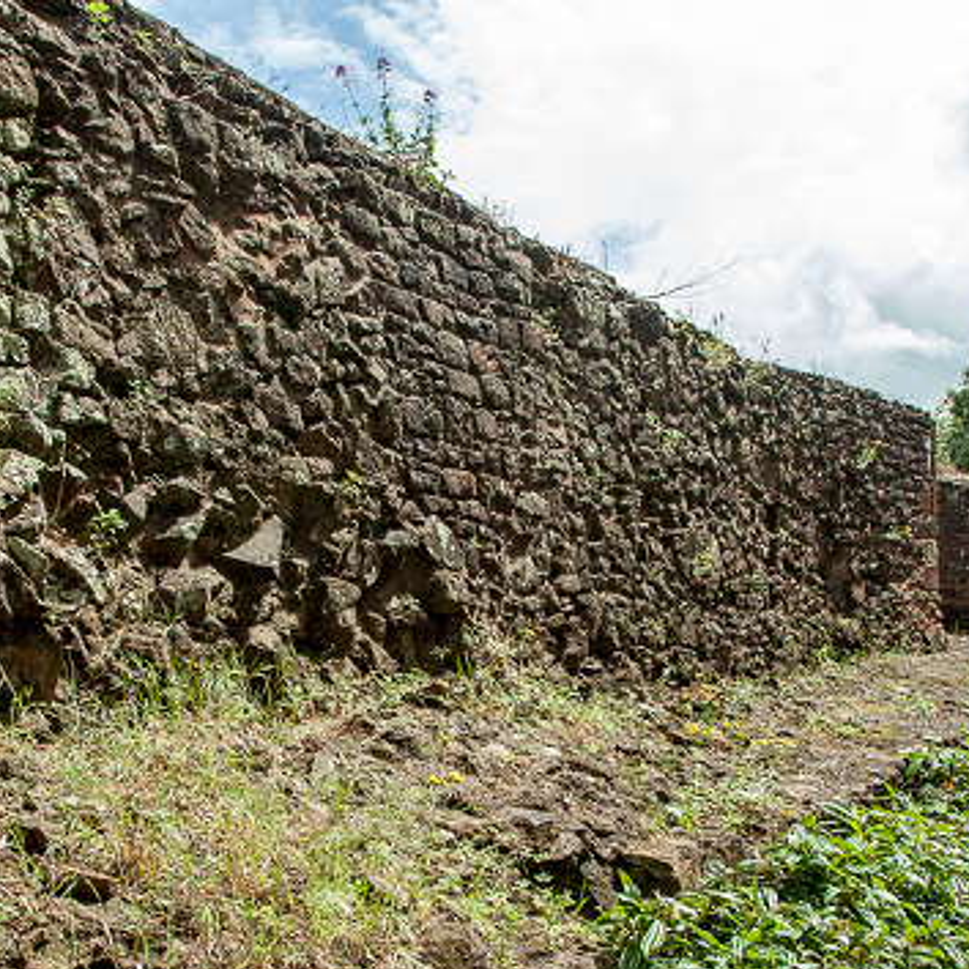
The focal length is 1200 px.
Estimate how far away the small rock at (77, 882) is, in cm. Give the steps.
Opposite edges: (46, 877), (117, 890)
True size: about 17.8 cm
Apparent size = sqrt((117 - 46)^2 + (890 - 877)^2) = 72 px
Distance from the camera = focal length * true size / apparent size = 1200 * 17.8 / 72 = 296.7 cm
